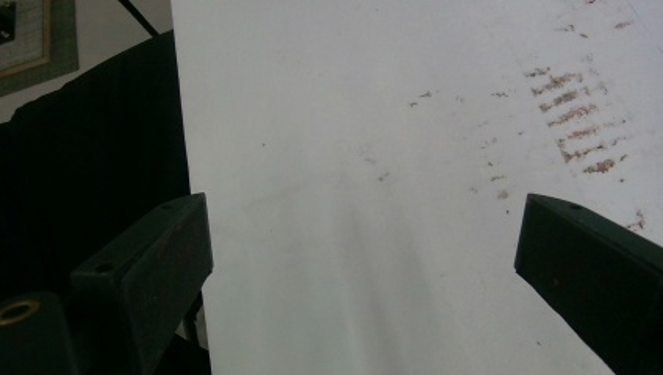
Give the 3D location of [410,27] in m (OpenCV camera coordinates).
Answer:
(0.054, -0.108, 0.230)

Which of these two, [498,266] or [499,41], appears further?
[499,41]

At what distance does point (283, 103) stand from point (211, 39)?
0.083m

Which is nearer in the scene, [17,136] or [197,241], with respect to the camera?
[197,241]

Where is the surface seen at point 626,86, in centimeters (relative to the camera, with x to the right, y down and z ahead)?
(17.2, -5.8, 19.6)

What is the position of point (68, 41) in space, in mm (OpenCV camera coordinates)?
(-995, -551, 1276)

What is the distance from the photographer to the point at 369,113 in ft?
0.714

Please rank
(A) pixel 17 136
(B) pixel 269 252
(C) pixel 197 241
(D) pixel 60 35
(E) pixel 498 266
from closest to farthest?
(C) pixel 197 241 → (E) pixel 498 266 → (B) pixel 269 252 → (A) pixel 17 136 → (D) pixel 60 35

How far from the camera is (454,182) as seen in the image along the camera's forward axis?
19.8 cm

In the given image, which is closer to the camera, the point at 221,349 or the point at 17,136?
the point at 221,349

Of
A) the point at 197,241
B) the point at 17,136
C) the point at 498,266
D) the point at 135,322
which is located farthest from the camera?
the point at 17,136

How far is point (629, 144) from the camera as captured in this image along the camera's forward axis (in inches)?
7.40

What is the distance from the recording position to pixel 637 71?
19.8 centimetres

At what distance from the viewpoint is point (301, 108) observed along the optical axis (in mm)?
227

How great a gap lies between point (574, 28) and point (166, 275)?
0.261 meters

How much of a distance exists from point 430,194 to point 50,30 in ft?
5.590

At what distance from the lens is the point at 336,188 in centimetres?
20.8

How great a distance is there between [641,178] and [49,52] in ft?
5.654

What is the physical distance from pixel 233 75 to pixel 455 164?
163mm

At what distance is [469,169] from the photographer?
19.8 centimetres

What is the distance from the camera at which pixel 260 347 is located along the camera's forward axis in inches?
7.51

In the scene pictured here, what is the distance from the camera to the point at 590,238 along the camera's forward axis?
0.073 metres

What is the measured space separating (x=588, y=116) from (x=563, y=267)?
0.159m
